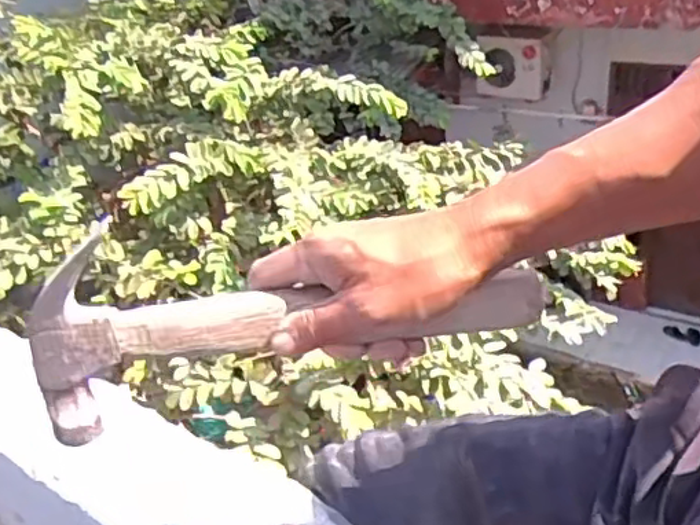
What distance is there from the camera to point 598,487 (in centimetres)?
43.6

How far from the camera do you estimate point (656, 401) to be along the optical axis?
1.452 ft

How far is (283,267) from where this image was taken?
434mm

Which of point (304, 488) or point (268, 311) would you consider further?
point (304, 488)

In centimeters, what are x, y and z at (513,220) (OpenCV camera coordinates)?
(8.2, -2.1, 39.3)

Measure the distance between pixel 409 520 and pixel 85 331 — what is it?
0.823 feet

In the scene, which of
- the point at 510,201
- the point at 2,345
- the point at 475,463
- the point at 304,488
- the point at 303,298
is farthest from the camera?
the point at 2,345

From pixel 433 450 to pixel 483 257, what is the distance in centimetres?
19.6

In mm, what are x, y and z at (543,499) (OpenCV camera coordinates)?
(112, 137, 452)

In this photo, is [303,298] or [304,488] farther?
[304,488]

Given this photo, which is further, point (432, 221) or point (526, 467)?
point (526, 467)

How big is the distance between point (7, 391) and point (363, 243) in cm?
51.5

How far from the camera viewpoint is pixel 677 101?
39.0 cm

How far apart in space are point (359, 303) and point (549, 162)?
0.394ft

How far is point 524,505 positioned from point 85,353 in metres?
0.265

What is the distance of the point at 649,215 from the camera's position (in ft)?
1.318

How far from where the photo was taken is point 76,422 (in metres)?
0.441

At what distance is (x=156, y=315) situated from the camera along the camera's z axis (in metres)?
0.430

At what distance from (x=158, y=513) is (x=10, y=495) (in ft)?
0.722

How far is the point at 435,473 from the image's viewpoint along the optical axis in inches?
20.86

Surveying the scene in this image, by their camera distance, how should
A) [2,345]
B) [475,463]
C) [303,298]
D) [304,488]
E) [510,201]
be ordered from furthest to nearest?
[2,345] → [304,488] → [475,463] → [303,298] → [510,201]

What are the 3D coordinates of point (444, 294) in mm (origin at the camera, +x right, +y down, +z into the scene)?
(49, 17, 400)

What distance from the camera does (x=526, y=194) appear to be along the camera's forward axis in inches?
15.56
